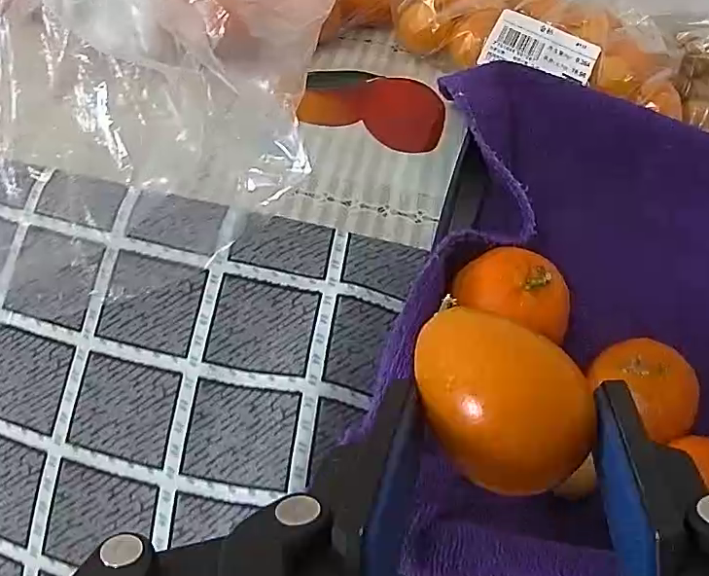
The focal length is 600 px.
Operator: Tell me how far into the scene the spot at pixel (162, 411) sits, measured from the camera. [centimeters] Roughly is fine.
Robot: 19
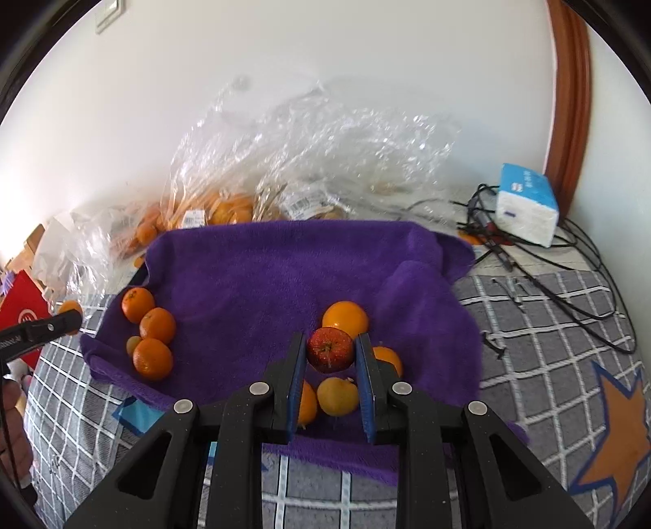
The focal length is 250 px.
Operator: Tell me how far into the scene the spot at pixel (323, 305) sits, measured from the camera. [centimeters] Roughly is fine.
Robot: 22
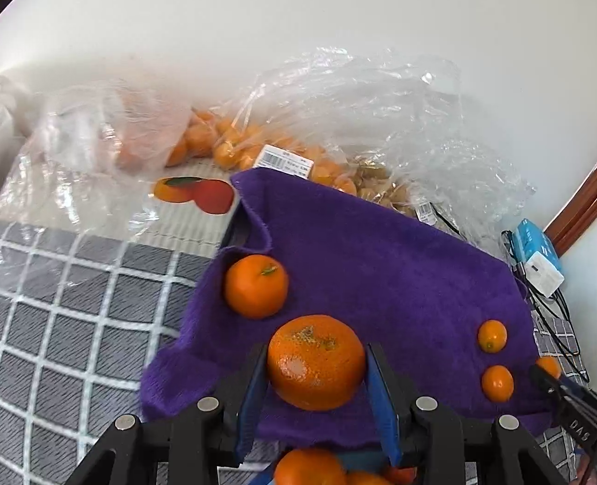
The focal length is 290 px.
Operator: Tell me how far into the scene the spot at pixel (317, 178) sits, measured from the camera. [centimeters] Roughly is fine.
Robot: 29
